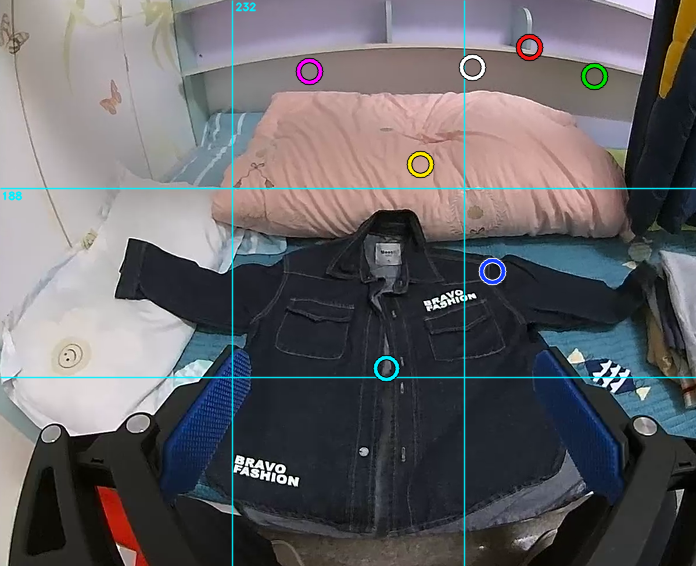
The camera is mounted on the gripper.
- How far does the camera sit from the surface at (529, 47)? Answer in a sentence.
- Along the camera's viewing axis, the surface at (529, 47) is 0.954m out.
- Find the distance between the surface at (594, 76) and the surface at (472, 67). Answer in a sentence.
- Going straight from the surface at (594, 76) to the surface at (472, 67) covers 0.539m.
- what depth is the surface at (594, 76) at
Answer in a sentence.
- The range from the camera to the surface at (594, 76) is 0.979m.
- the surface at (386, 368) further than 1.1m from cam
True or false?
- false
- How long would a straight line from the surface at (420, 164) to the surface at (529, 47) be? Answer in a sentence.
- Measured point to point, the surface at (420, 164) and the surface at (529, 47) are 0.757m apart.
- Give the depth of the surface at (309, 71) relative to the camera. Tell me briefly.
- Measured from the camera, the surface at (309, 71) is 1.163m away.
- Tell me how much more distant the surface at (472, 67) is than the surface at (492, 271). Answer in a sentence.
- The depth offset of the surface at (472, 67) relative to the surface at (492, 271) is 0.333m.
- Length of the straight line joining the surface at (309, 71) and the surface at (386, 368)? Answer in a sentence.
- The surface at (386, 368) lies at a distance from the surface at (309, 71) of about 1.121m.
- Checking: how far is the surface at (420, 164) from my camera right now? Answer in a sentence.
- Seen from the camera, the surface at (420, 164) lies at a depth of 0.807m.
